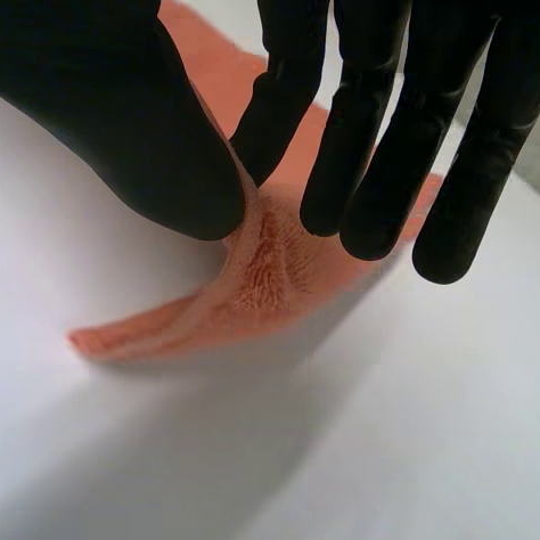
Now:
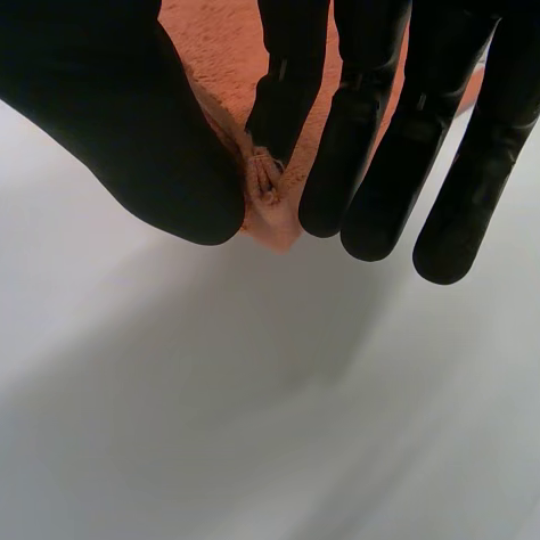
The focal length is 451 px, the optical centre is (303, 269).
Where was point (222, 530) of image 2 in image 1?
out of view
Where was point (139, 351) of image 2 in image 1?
out of view
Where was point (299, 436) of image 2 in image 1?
out of view
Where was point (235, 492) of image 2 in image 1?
out of view
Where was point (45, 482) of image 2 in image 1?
out of view
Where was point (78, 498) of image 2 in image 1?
out of view
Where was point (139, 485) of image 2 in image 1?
out of view
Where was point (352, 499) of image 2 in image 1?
out of view
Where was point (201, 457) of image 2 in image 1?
out of view
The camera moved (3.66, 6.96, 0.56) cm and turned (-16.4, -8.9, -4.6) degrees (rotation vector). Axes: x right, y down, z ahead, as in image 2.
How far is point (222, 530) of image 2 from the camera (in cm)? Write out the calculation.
Match in image 1: out of view, so can't triangulate
Depth by eye: about 21.1 cm
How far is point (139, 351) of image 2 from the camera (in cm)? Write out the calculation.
Match in image 1: out of view, so can't triangulate
Depth by eye: about 22.4 cm
